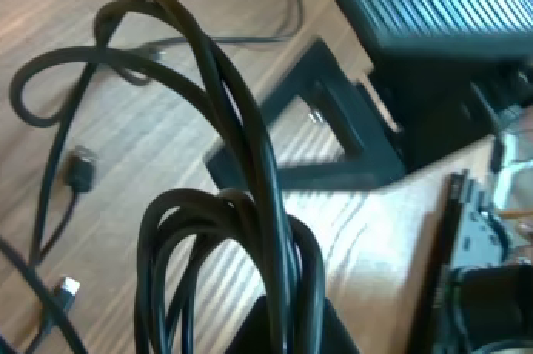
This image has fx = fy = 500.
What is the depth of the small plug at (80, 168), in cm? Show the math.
Physical size ≈ 2.6 cm
Edges: (80, 146), (80, 193)
Size in the image = 193 − 146 = 47 px
Distance from the camera = focal length × physical size / size in the image = 500 × 2.6 / 47 = 27.7 cm
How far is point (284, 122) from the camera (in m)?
0.382
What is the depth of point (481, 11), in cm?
8.8
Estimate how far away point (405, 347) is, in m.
0.401
